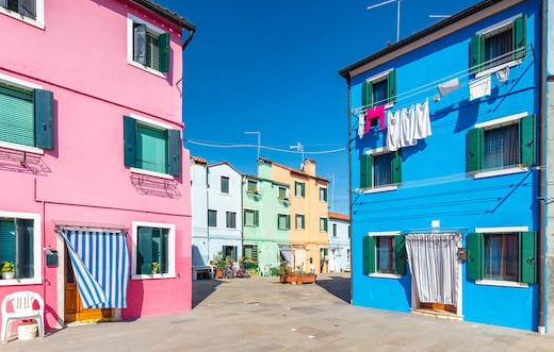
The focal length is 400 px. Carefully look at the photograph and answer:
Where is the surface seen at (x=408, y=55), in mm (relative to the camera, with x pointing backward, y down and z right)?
(-13588, -4156, 4545)

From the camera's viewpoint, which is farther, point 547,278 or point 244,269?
point 244,269

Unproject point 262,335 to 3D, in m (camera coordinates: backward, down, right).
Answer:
(-9.60, 3.79, -0.34)

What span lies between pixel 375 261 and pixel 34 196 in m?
10.7

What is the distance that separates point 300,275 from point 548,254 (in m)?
15.4

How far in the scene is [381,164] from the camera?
14.3 metres

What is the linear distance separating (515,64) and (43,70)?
40.6ft

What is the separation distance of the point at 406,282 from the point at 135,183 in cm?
907

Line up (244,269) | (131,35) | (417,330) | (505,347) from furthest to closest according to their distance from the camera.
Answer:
(244,269) > (131,35) > (417,330) > (505,347)

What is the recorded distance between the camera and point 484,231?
36.2 ft

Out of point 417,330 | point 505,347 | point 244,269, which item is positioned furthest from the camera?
point 244,269

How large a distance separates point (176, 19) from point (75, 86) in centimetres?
428

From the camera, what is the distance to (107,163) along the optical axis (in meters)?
11.3

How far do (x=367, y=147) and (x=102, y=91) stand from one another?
29.6 feet

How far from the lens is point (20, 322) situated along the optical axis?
923 cm

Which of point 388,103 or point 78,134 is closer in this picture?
point 78,134

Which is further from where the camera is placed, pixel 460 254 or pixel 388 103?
pixel 388 103

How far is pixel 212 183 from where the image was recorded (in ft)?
97.3

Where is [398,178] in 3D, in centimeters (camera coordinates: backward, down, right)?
(-1347, 7, 413)

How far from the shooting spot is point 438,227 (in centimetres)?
1228

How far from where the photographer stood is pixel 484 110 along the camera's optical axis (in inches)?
443

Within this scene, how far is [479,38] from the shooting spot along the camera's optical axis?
11.4m

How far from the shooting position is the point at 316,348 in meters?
8.46
